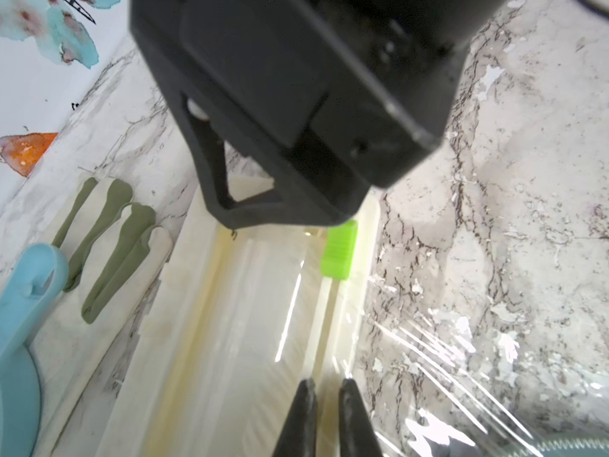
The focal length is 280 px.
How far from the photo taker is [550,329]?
14.7 cm

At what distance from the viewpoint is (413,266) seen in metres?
0.176

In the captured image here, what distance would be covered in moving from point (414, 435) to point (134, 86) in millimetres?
376

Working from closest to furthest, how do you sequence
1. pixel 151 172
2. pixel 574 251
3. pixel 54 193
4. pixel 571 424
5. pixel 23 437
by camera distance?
pixel 571 424 → pixel 574 251 → pixel 23 437 → pixel 151 172 → pixel 54 193

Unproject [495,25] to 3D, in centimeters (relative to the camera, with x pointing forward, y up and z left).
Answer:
(22.1, 15.5, -15.7)

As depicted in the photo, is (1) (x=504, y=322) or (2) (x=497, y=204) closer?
(1) (x=504, y=322)

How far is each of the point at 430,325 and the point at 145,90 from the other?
33.3 cm

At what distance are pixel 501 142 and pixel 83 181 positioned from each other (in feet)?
1.171

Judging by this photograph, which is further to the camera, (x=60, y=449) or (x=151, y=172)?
(x=151, y=172)

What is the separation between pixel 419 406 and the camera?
0.151 meters

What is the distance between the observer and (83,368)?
0.670 feet

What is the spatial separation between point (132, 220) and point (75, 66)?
9.29 inches

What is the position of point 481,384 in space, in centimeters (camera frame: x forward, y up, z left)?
(14.7, -8.0, -9.7)

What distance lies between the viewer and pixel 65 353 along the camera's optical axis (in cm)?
21.3

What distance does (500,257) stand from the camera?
165mm

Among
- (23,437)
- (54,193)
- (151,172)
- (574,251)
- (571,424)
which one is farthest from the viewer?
(54,193)

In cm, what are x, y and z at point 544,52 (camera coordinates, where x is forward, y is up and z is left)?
(20.2, 12.4, -18.2)

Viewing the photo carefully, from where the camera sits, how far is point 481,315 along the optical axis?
0.517 ft

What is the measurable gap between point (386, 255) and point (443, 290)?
1.55 inches

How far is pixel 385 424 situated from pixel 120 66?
40.6 centimetres

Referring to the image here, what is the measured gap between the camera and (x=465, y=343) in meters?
0.155

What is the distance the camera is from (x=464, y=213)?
17.9 centimetres

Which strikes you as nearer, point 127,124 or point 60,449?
point 60,449
